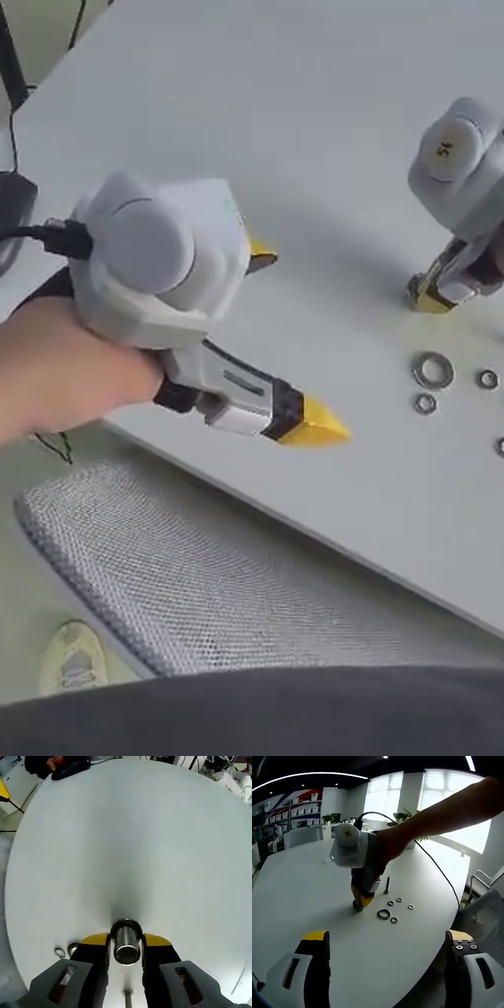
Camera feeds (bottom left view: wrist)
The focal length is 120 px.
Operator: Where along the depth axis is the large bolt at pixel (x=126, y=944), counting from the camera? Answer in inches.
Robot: 2.8 inches
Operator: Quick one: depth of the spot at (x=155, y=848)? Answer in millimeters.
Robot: 147 millimeters
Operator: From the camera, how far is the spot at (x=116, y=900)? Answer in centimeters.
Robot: 13.7 centimeters
